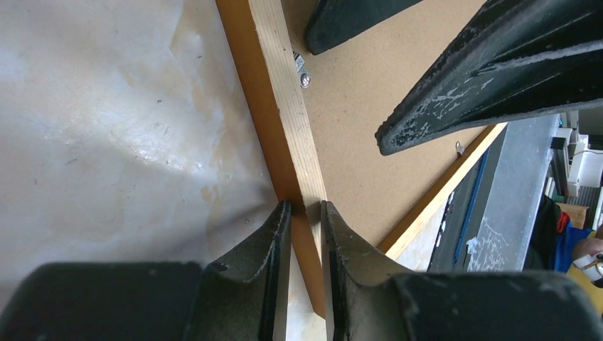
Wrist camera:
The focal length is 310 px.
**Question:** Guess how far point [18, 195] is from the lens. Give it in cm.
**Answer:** Around 8.6 cm.

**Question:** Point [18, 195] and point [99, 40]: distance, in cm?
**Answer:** Around 5.1 cm.

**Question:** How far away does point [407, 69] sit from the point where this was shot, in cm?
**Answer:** Around 20.4 cm.

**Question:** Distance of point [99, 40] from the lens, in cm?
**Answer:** Around 9.4 cm.

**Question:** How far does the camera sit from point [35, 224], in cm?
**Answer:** Around 9.0 cm.

